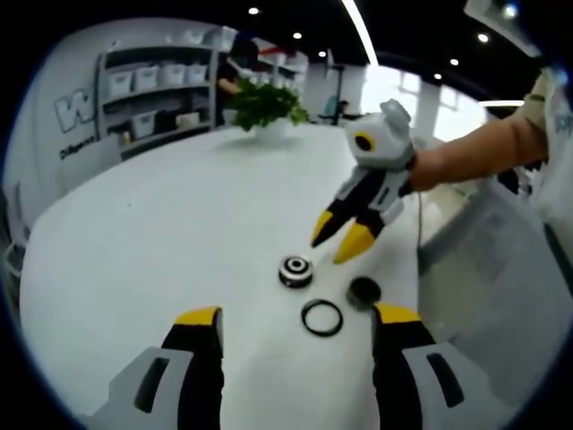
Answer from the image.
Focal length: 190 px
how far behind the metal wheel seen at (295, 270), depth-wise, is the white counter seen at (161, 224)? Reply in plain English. 8 cm.
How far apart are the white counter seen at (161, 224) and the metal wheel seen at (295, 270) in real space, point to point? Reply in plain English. 26 cm
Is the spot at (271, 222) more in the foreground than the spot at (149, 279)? No.
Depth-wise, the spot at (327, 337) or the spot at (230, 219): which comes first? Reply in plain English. The closer one is the spot at (327, 337).
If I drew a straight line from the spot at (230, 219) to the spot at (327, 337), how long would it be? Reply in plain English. Around 24 cm.
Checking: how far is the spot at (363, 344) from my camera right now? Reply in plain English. That's 16 cm.
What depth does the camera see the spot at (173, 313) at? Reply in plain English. 17 cm or so.
